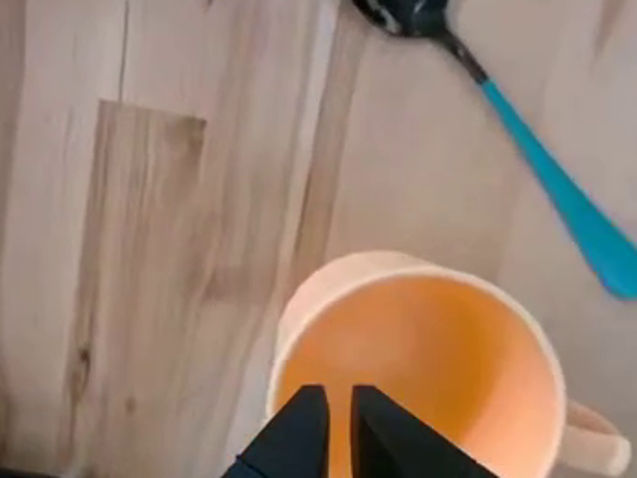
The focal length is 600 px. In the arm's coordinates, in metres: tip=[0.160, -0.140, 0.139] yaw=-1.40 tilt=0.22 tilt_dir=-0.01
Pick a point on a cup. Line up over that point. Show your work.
Cup: at (399, 325)
Where the gripper would land: (300, 312)
Error right in the picture ≈ 0.042 m
Error up in the picture ≈ -0.005 m
Picture right, in the arm's axes = (cos(yaw), sin(yaw)) = (cos(-1.40), sin(-1.40)) = (0.170, -0.985)
Picture up, in the arm's axes = (-sin(yaw), cos(yaw)) = (0.985, 0.170)
Move = error right × picture right + error up × picture up = 0.042 × (0.170, -0.985) + (-0.005) × (0.985, 0.170) = (0.002, -0.042) m
Target = tip + move = (0.160, -0.140) + (0.002, -0.042) = (0.162, -0.182) m
Distance to move = √(0.002² + (-0.042)²) = 0.042 m
Already lined up (within 0.02 m)? 0.042 ≥ 0.02, so no
